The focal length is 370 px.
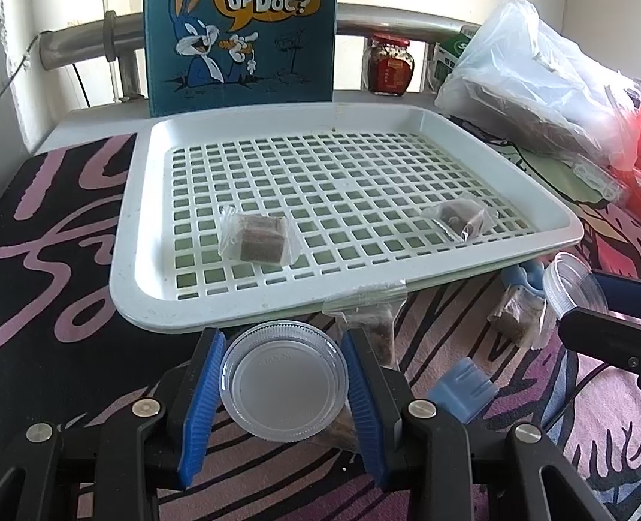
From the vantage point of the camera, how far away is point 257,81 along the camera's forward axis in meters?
0.446

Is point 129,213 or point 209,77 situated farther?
point 209,77

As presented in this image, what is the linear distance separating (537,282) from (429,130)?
23.7 cm

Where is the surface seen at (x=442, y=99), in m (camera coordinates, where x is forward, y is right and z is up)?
(0.481, 0.183, 0.231)

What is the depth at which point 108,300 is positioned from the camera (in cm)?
18.3

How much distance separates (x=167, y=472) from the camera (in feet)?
0.201

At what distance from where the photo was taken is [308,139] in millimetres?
344

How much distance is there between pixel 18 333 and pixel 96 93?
69.3 cm

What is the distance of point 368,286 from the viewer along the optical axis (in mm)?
161

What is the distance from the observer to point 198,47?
0.395 meters

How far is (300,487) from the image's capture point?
126 millimetres

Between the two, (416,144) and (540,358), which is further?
(416,144)

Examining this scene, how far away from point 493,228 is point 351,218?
4.36 inches

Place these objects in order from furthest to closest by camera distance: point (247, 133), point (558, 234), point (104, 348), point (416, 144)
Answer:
point (416, 144) → point (247, 133) → point (558, 234) → point (104, 348)

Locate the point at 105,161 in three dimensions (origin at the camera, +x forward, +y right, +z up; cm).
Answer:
(30.5, -20.8, 9.6)

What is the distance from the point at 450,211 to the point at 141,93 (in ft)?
1.587

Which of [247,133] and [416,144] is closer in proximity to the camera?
[247,133]

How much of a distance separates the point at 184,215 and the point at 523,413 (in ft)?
0.776

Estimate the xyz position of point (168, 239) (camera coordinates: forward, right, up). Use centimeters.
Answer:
(21.2, -9.3, 1.2)

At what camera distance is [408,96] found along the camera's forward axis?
56.5cm

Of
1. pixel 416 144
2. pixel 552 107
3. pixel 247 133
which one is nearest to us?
pixel 247 133

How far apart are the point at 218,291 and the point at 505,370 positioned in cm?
16.0

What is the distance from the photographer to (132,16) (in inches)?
15.34
